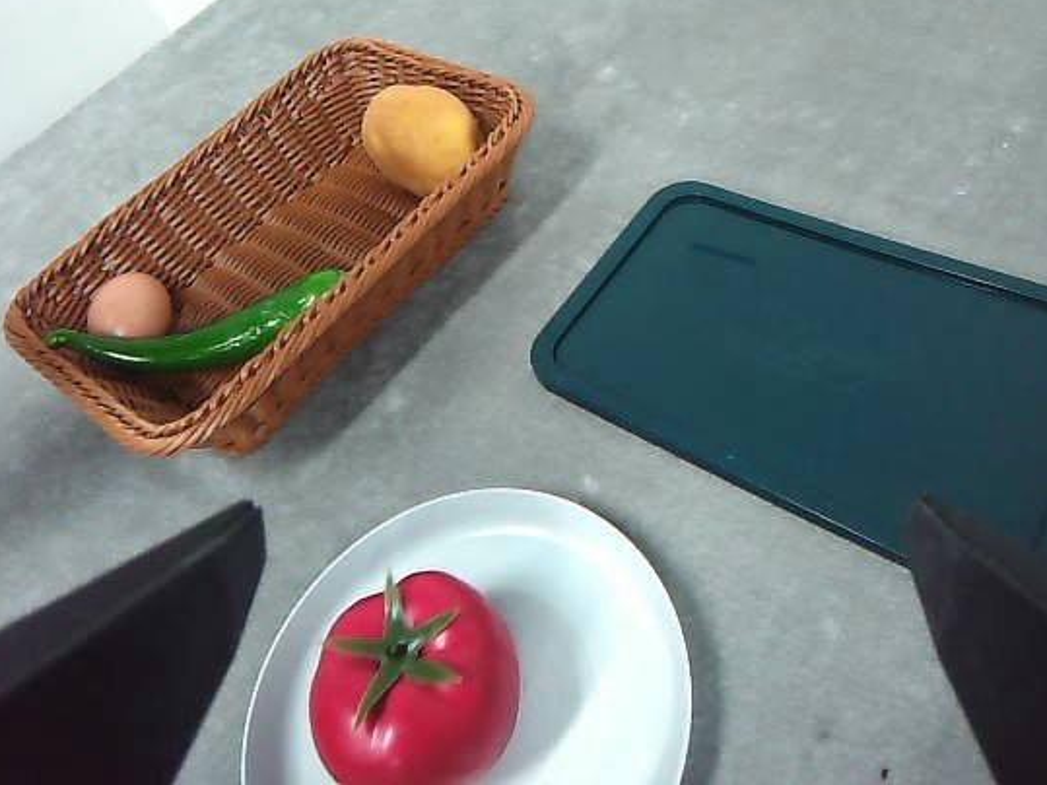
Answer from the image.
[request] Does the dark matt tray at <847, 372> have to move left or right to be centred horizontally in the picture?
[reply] Left.
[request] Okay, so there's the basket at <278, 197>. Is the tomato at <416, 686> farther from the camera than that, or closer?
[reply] Closer.
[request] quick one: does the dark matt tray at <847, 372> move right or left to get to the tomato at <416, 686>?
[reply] Left.
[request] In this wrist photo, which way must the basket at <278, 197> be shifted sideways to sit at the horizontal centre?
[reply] Right.
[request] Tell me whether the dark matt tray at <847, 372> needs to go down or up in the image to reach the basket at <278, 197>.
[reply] Up.
